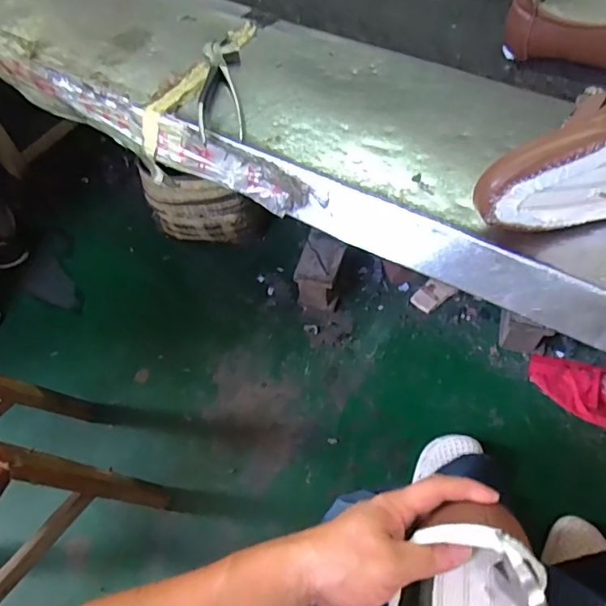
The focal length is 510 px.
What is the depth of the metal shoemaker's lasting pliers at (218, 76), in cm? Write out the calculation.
Opposite edges: (232, 41), (240, 140)
Physical size parallel to the image plane ≈ 11.6 cm
Size in the image = √((240 - 232)² + (140 - 41)²) = 99 px
Depth = focal length · physical size / size in the image = 510 · 11.6 / 99 = 59.8 cm
